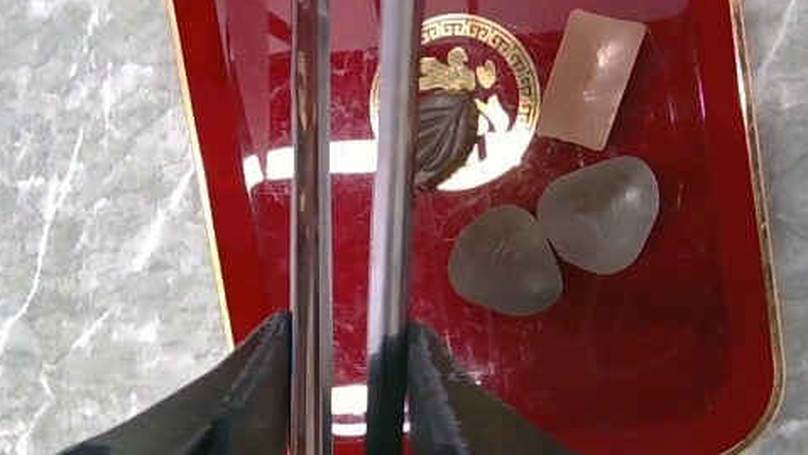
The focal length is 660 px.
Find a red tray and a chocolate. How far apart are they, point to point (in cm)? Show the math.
Red tray: pixel (653, 366), depth: about 20.7 cm
Chocolate: pixel (502, 264), depth: about 19.4 cm
Difference in the image plane: about 5.9 cm
Depth difference = 20.7 - 19.4 = 1.3 cm
Total distance = sqrt(difference in the image plane^2 + depth difference^2) = sqrt(5.9^2 + 1.3^2) = 6.0 cm
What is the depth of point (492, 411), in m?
0.09
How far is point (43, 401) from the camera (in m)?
0.28
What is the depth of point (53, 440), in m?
0.28
